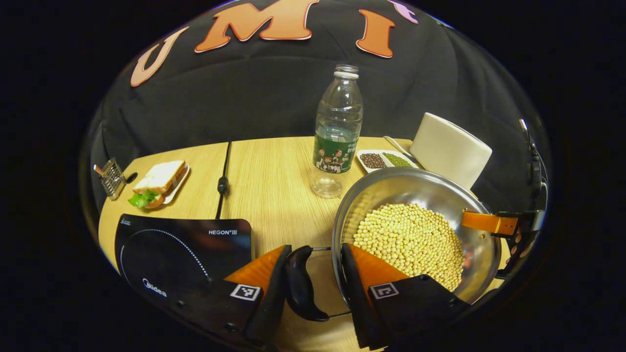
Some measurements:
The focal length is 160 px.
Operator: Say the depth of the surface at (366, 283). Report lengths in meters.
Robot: 0.068
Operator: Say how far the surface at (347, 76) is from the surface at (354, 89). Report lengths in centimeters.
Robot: 2.0
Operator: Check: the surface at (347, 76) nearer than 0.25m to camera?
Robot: Yes.
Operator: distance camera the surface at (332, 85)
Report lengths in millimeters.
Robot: 141
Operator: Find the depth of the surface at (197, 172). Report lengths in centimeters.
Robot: 25.2
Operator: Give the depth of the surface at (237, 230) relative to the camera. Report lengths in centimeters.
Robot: 13.7
